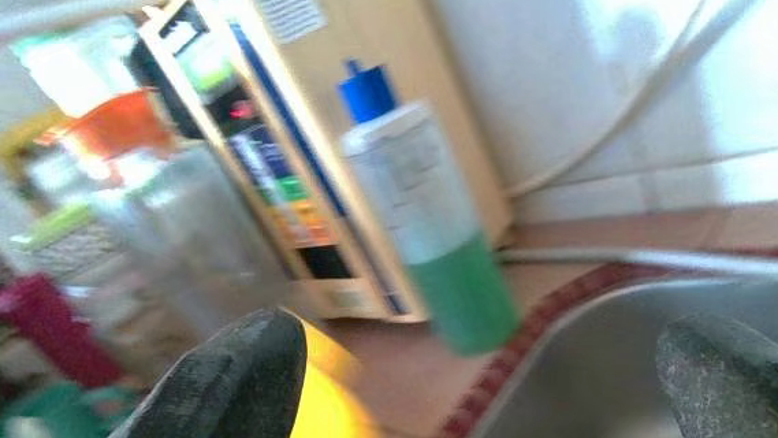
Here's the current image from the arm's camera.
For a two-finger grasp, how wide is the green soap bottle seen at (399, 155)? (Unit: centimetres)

Approximately 5.7 centimetres.

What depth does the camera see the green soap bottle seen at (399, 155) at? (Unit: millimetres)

Close to 319 millimetres.

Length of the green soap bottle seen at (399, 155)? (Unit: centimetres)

It measures roughly 20.2 centimetres.

